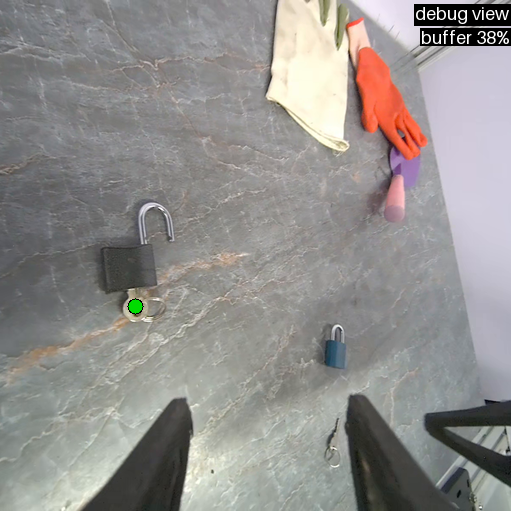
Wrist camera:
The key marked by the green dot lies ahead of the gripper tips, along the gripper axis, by 0.098 metres.
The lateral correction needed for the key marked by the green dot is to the left.
